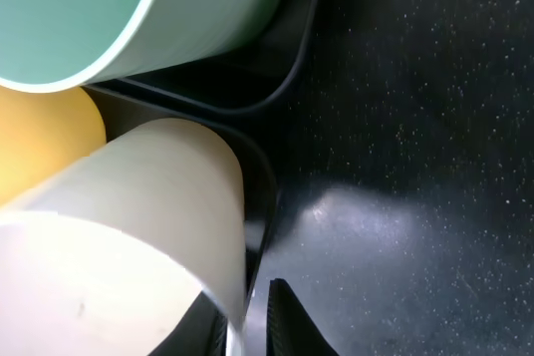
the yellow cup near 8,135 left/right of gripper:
Left.
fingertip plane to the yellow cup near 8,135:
4 cm.
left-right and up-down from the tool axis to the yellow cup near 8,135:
Left by 9 cm, up by 4 cm.
